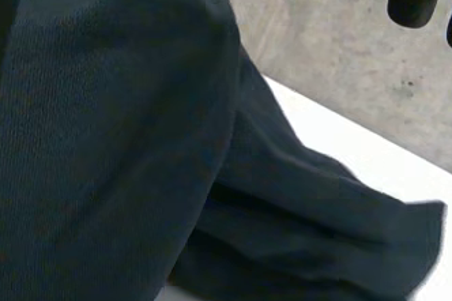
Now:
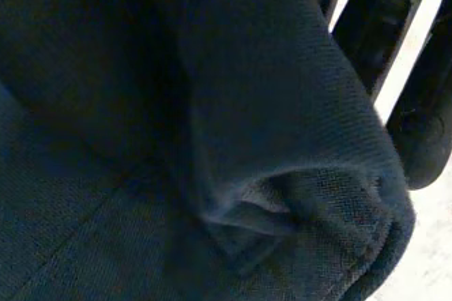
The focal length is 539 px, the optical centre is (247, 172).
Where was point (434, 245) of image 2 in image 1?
[340, 33]
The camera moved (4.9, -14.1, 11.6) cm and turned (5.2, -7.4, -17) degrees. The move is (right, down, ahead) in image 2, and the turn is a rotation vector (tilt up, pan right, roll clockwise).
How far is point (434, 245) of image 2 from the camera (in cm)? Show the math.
Same point in image 1: (340, 33)
Lens distortion: small
Without the rotation = (340, 33) rotated by (-5.2, 7.4, 17) degrees = (441, 124)
Parallax in y = 124 - 245 = -121 px
Pixels from centre = 124 - 172 = -48 px
Depth = (focal length × move down - pixels from centre × move ahead) / parallax = (539 × (-14.1) - (-48) × 11.6) / (-121) = (-7599.9 - (-556.8)) / (-121) = -7043.1 / (-121) = 58.2 cm
